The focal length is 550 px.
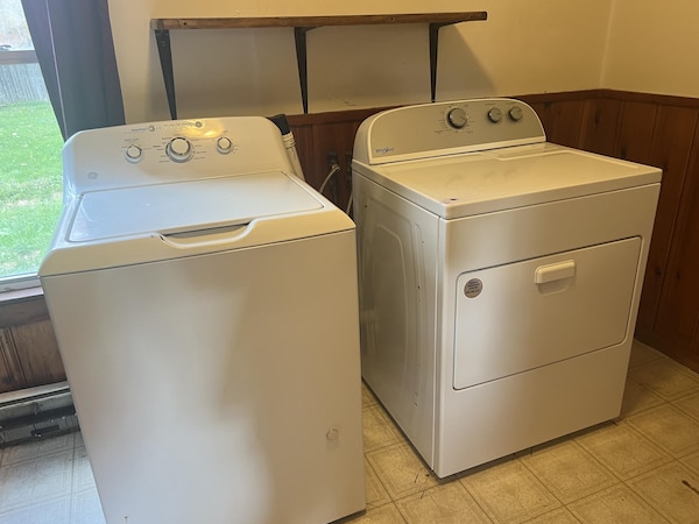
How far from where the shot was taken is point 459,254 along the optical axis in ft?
4.35

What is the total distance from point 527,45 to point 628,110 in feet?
1.55

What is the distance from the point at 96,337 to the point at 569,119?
200cm

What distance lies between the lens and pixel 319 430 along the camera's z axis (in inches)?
52.6

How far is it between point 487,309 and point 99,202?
1.00m

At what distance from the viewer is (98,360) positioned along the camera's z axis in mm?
1097

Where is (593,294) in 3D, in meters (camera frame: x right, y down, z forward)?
(0.68, 0.09, 1.54)

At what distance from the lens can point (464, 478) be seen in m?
1.63

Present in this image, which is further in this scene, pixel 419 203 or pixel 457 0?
pixel 457 0

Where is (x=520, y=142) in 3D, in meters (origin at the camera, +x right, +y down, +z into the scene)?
(0.57, -0.40, 1.86)

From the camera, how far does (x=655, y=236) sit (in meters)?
2.15

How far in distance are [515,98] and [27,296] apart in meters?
1.88

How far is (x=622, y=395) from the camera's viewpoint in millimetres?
1807

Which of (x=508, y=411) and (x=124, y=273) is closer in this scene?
(x=124, y=273)

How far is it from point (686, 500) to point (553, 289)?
2.32ft

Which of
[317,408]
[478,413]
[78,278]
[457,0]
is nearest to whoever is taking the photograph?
[78,278]

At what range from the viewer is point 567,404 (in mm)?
1688

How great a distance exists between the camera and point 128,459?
1192 millimetres

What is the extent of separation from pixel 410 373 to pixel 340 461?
36cm

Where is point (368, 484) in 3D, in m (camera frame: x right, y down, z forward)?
(0.06, 0.66, 1.62)

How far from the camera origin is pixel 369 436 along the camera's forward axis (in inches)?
71.7

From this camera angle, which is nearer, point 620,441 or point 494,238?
point 494,238

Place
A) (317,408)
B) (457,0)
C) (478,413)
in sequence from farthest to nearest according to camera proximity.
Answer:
1. (457,0)
2. (478,413)
3. (317,408)
